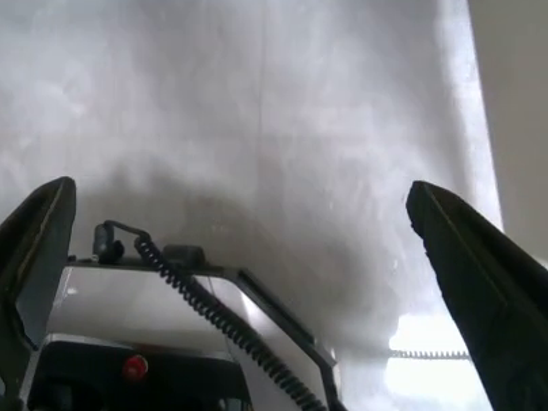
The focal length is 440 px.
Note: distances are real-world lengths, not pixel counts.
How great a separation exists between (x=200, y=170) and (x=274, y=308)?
327 mm

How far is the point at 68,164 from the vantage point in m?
0.807

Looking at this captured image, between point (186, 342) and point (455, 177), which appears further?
point (455, 177)

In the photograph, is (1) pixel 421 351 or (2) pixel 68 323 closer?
(2) pixel 68 323

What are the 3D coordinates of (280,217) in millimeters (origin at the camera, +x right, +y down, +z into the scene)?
(7, 20, 752)

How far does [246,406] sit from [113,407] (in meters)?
0.161

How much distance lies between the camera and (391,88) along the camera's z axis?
2.372 feet

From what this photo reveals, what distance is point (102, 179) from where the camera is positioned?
2.620 feet

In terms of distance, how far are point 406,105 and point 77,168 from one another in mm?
585

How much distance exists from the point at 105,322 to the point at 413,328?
47.9 cm

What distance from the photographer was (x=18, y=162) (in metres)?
0.821

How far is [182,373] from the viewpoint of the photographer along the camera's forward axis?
1.685 ft

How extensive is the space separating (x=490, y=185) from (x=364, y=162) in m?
0.184

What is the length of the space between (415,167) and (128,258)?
45.7 cm

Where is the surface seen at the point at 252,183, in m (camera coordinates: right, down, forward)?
(-0.038, -0.037, 0.756)

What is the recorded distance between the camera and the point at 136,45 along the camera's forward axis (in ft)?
2.534

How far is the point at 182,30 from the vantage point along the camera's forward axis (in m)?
0.759

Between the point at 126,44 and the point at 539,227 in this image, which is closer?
the point at 539,227

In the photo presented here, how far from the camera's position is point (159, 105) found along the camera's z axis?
775mm

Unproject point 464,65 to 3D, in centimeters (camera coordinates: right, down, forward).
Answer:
(28.2, -21.0, 70.8)

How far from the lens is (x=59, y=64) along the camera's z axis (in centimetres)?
79.4
